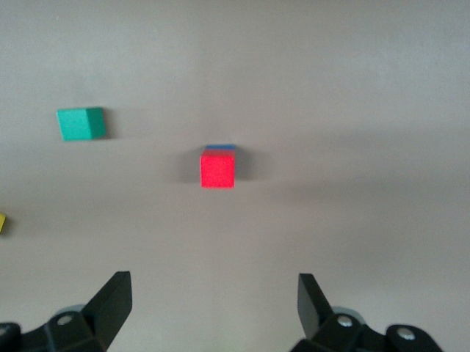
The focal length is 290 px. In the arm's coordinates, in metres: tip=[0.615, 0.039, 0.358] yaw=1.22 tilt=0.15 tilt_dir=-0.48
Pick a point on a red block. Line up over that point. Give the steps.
Red block: pixel (217, 161)
Where the gripper would land: (230, 171)
Error right in the picture ≈ -0.018 m
Error up in the picture ≈ 0.016 m
Picture right, in the arm's axes = (cos(yaw), sin(yaw)) = (cos(1.22), sin(1.22)) = (0.344, 0.939)
Picture up, in the arm's axes = (-sin(yaw), cos(yaw)) = (-0.939, 0.344)
Move = error right × picture right + error up × picture up = -0.018 × (0.344, 0.939) + 0.016 × (-0.939, 0.344) = (-0.021, -0.011) m
New position = tip + move = (0.615, 0.039) + (-0.021, -0.011) = (0.594, 0.028) m
Length of the move = √((-0.021)² + (-0.011)²) = 0.024 m
Lined up already (within 0.02 m)? 0.024 ≥ 0.02, so no
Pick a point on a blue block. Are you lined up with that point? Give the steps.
Blue block: pixel (82, 124)
Where the gripper would land: (230, 171)
Error right in the picture ≈ -0.234 m
Error up in the picture ≈ 0.067 m
Picture right, in the arm's axes = (cos(yaw), sin(yaw)) = (cos(1.22), sin(1.22)) = (0.344, 0.939)
Picture up, in the arm's axes = (-sin(yaw), cos(yaw)) = (-0.939, 0.344)
Move = error right × picture right + error up × picture up = -0.234 × (0.344, 0.939) + 0.067 × (-0.939, 0.344) = (-0.143, -0.197) m
New position = tip + move = (0.615, 0.039) + (-0.143, -0.197) = (0.472, -0.158) m
Length of the move = √((-0.143)² + (-0.197)²) = 0.243 m
Lined up (within 0.02 m)? 0.243 ≥ 0.02, so no
